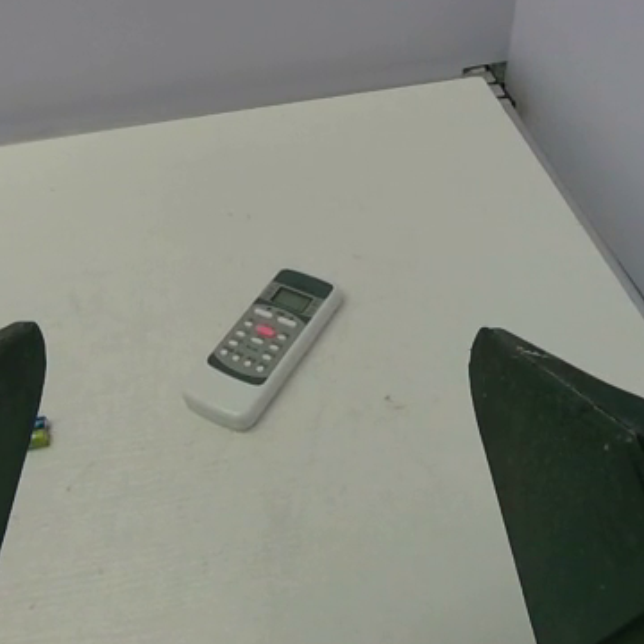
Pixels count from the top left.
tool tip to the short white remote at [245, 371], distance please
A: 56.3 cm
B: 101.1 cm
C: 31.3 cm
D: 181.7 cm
C
